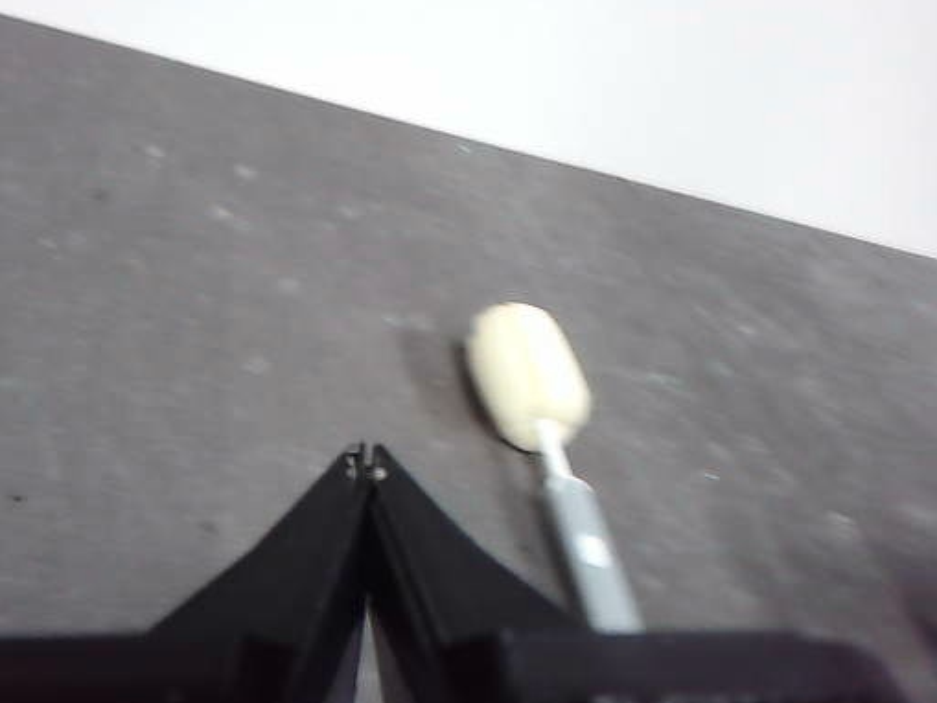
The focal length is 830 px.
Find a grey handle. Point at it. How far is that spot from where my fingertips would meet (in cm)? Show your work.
Where the fingertips would meet: at (364, 473), depth ≈ 13.3 cm
Grey handle: at (612, 608), depth ≈ 33.9 cm
Ahead = object depth - fingertip depth = 33.9 - 13.3 = 20.6 cm
Right of the fingertips ≈ 10.0 cm
Down from the fingertips ≈ 9.6 cm
Total distance = √(ahead² + right² + down²) = √(20.6² + 10.0² + 9.6²) = 24.8 cm
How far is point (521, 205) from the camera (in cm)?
69.7
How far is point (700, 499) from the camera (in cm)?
44.1
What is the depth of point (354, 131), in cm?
71.4
